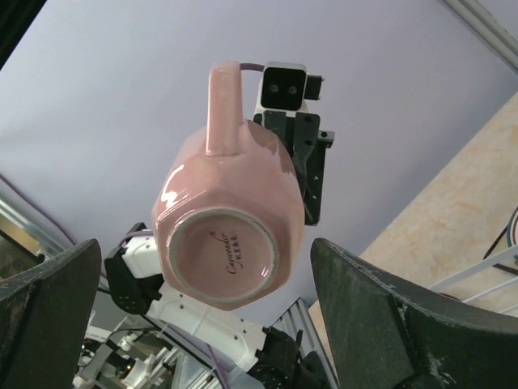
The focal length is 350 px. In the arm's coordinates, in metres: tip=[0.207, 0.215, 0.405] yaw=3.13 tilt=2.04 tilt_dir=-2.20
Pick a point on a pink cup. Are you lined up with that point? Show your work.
Pink cup: pixel (228, 208)
Spot straight below the gripper: (206, 245)
Offset right in the picture ≈ 0.019 m
Offset up in the picture ≈ -0.011 m, ignoring height (the point only appears above the landing spot because of the viewpoint)
Picture right, in the arm's axes = (cos(yaw), sin(yaw)) = (cos(3.13), sin(3.13)) = (-1.000, 0.012)
Picture up, in the arm's axes = (-sin(yaw), cos(yaw)) = (-0.012, -1.000)
Move = offset right × picture right + offset up × picture up = 0.019 × (-1.000, 0.012) + (-0.011) × (-0.012, -1.000) = (-0.019, 0.011) m
New position = tip + move = (0.207, 0.215) + (-0.019, 0.011) = (0.188, 0.226) m
Length of the move = √((-0.019)² + 0.011²) = 0.022 m
Lined up (within 0.02 m)? 0.022 ≥ 0.02, so no
